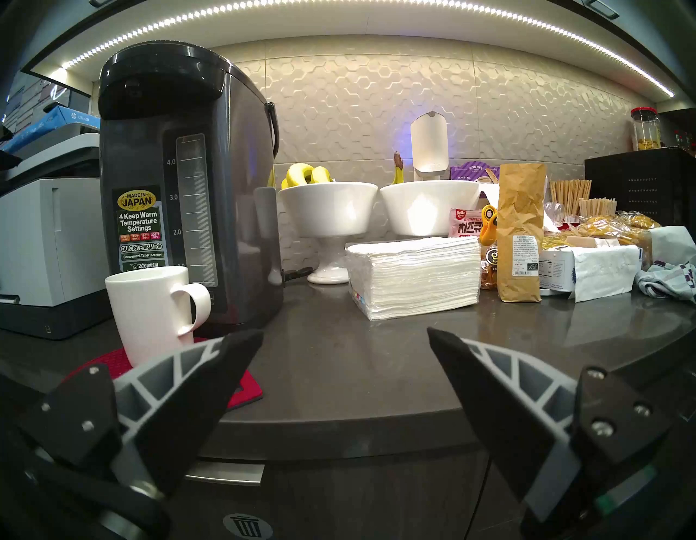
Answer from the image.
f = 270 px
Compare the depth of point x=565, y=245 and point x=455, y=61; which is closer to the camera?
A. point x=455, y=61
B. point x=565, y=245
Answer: B.
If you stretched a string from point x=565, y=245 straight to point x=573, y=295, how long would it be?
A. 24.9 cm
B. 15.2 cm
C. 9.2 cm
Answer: C.
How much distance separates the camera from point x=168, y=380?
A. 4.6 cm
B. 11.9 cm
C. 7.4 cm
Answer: C.
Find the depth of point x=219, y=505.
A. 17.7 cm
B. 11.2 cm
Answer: A.
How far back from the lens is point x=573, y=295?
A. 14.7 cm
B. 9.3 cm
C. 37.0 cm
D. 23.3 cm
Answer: C.
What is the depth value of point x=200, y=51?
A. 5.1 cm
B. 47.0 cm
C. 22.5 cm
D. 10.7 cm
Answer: C.
